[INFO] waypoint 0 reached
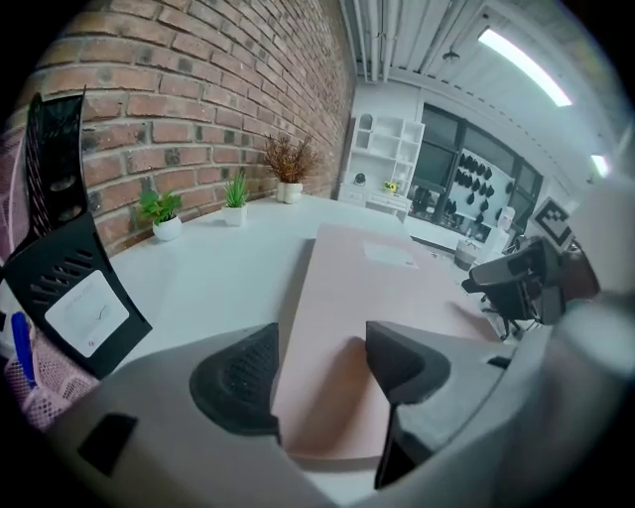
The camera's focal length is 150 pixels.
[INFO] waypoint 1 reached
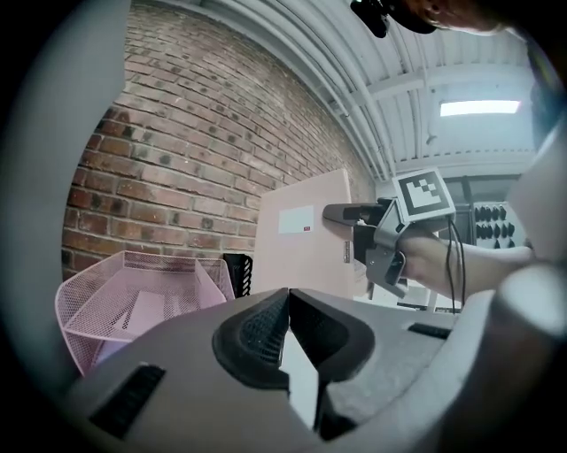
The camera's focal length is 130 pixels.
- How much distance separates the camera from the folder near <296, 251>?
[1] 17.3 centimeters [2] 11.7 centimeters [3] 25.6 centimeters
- [3] 25.6 centimeters
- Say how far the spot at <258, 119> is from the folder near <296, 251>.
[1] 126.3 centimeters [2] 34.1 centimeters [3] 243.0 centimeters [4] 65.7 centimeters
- [4] 65.7 centimeters
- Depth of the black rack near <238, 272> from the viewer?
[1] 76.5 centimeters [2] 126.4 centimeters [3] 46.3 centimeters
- [3] 46.3 centimeters
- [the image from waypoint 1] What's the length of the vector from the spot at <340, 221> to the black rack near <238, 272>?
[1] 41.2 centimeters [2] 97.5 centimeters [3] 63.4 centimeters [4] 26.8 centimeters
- [1] 41.2 centimeters
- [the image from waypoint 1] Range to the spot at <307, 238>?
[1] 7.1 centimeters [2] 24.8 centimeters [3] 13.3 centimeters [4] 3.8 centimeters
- [2] 24.8 centimeters
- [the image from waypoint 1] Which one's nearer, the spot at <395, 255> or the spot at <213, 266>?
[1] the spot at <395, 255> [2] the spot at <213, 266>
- [1] the spot at <395, 255>
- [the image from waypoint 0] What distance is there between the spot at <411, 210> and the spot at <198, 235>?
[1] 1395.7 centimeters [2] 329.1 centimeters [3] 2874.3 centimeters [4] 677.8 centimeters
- [2] 329.1 centimeters
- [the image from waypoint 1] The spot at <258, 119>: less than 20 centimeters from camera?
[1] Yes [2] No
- [2] No
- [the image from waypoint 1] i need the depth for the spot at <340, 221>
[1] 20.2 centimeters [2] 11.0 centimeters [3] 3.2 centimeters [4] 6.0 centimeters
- [1] 20.2 centimeters
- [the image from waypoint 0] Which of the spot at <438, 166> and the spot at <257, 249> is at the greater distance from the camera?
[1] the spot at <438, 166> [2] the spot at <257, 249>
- [1] the spot at <438, 166>
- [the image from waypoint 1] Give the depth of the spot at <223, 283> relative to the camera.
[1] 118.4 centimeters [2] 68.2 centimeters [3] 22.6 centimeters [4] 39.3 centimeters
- [4] 39.3 centimeters
